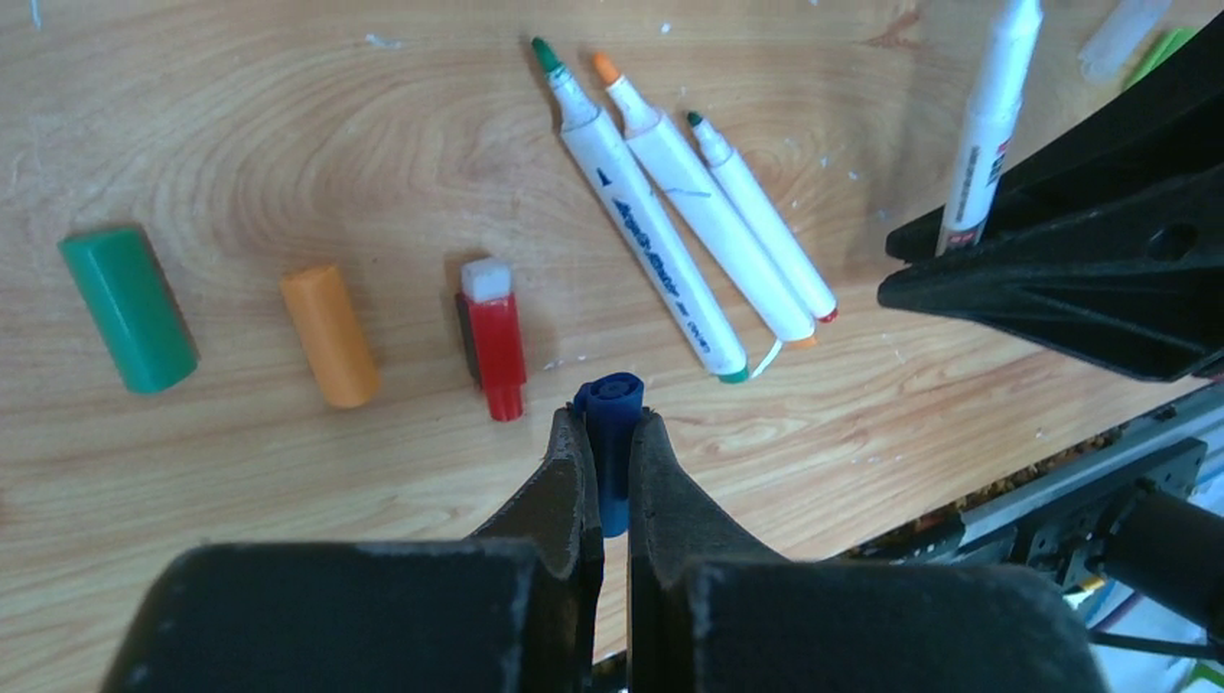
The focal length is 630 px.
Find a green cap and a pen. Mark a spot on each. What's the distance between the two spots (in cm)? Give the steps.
Green cap: at (108, 256), depth: about 11.3 cm
Pen: at (992, 111), depth: about 12.8 cm
Difference across the image: about 17.4 cm
Depth difference = 12.8 - 11.3 = 1.5 cm
Straight-line distance = sqrt(difference across the image^2 + depth difference^2) = sqrt(17.4^2 + 1.5^2) = 17.5 cm
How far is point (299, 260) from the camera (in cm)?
13.5
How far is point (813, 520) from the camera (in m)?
0.25
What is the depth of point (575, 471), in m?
0.10
